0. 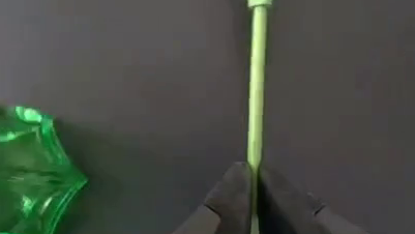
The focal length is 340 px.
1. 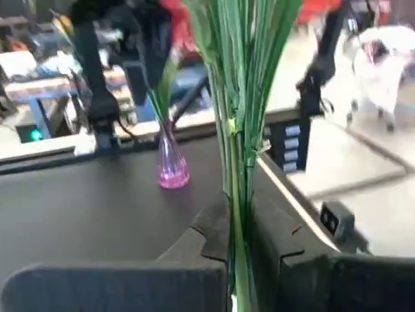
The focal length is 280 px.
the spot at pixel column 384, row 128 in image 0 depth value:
6 in
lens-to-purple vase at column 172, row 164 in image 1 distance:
23 in
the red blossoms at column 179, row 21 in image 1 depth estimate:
12 in
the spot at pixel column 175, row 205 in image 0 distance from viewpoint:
6 in
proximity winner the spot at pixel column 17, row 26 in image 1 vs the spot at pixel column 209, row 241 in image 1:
the spot at pixel column 209, row 241 in image 1
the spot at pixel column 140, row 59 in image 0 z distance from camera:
6 in
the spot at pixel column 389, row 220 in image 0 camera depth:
6 in
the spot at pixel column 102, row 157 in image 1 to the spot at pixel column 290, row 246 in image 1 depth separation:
27 in
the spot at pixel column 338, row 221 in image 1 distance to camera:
16 in
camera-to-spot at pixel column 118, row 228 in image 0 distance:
6 in
